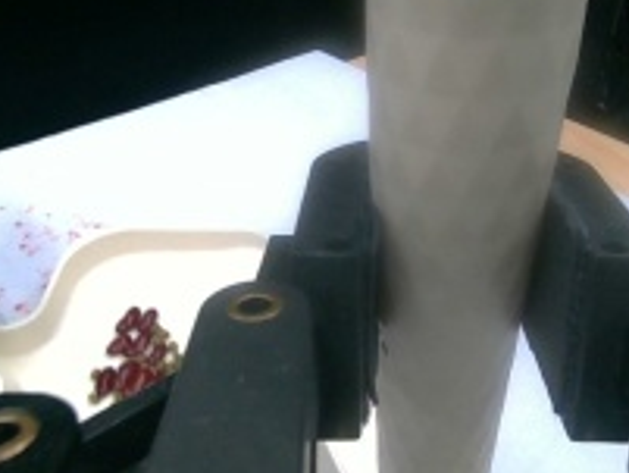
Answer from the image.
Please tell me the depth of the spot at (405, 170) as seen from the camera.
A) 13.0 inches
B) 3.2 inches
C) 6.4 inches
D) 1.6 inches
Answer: B
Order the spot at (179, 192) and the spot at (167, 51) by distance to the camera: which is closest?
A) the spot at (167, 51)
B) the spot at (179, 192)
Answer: B
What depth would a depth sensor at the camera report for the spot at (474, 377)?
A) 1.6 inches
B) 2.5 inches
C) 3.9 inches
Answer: C
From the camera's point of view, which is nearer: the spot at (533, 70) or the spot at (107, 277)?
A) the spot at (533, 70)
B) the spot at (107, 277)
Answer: A
